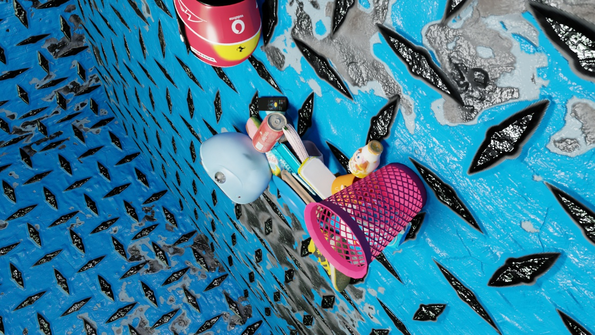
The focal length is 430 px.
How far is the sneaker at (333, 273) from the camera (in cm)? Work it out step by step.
Opposite edges: (307, 247), (346, 286)
Real span across the view ≈ 18.0 cm
Span in the image = √((346 − 307)² + (286 − 247)²) = 55 px
Distance from the camera = focal length × real span / span in the image = 430 × 18.0 / 55 = 140.7 cm
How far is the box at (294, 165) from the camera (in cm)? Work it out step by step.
Opposite edges: (274, 145), (315, 195)
Real span across the view ≈ 18.9 cm
Span in the image = √((315 − 274)² + (195 − 145)²) = 65 px
Distance from the camera = focal length × real span / span in the image = 430 × 18.9 / 65 = 125.0 cm
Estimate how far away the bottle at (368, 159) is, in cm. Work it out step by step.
Opposite edges: (349, 169), (383, 146)
Real span across the view ≈ 9.5 cm
Span in the image = √((383 − 349)² + (169 − 146)²) = 41 px
Distance from the camera = focal length × real span / span in the image = 430 × 9.5 / 41 = 99.6 cm
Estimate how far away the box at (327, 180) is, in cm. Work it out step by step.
Opposite edges: (302, 162), (350, 185)
Real span across the view ≈ 14.0 cm
Span in the image = √((350 − 302)² + (185 − 162)²) = 53 px
Distance from the camera = focal length × real span / span in the image = 430 × 14.0 / 53 = 113.6 cm
